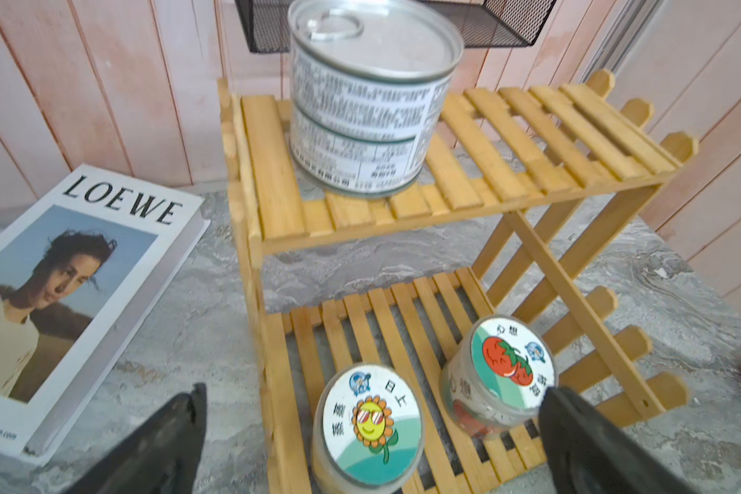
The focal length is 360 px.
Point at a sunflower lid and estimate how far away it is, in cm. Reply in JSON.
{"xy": [372, 432], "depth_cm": 26.1}
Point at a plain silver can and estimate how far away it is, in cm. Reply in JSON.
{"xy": [376, 51], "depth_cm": 13.7}
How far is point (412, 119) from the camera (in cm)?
14.6
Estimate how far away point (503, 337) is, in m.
0.33
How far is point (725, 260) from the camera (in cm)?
59.8
